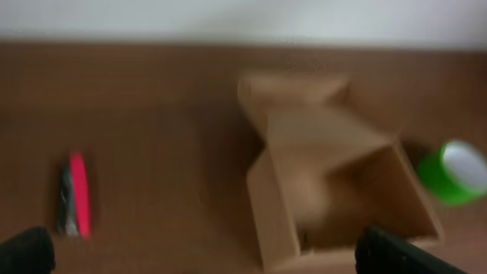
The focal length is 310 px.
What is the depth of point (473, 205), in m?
0.518
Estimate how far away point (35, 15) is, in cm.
51.5
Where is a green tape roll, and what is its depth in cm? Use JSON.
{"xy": [454, 171], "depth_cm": 53.3}
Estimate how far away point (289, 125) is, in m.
0.428
